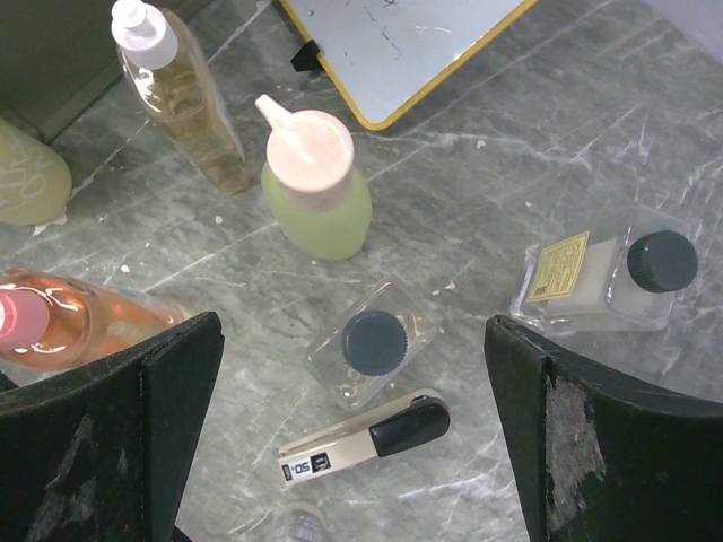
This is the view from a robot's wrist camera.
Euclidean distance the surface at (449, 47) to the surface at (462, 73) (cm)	9
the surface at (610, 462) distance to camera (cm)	7
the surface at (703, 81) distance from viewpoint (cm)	47
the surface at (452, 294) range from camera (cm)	42
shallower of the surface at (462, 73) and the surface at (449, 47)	surface at (449, 47)
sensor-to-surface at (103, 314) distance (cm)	26
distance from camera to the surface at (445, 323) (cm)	42
